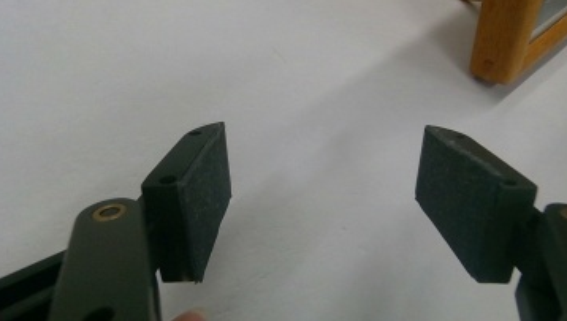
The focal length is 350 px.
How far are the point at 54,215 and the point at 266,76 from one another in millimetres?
99

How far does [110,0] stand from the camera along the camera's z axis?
0.558 ft

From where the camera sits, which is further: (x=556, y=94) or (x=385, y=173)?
(x=556, y=94)

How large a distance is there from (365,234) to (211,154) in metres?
0.070

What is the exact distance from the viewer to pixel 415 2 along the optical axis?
0.200m

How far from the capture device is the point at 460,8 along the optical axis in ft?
0.664

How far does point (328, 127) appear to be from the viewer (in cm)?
15.0

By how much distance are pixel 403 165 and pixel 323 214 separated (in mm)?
43

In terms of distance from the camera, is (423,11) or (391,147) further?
(423,11)

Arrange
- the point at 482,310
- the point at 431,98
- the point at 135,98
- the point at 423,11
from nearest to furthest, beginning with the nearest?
the point at 482,310, the point at 135,98, the point at 431,98, the point at 423,11

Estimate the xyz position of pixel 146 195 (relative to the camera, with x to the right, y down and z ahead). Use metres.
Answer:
(-0.028, 0.007, 0.072)

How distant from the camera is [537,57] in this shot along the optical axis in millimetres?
169

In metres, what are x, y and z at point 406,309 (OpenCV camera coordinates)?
(0.043, 0.052, 0.118)

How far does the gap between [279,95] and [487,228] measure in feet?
0.339

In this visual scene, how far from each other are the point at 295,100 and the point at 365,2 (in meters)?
0.086

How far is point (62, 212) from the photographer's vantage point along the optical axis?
120 millimetres

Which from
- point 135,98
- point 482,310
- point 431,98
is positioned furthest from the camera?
point 431,98

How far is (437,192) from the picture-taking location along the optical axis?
0.318 feet

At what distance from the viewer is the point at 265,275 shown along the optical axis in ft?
0.386

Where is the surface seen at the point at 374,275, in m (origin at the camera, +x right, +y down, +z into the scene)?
(0.033, 0.041, 0.122)

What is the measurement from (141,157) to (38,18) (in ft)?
0.291

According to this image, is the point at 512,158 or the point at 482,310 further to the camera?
the point at 512,158

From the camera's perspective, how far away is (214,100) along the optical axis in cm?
15.0
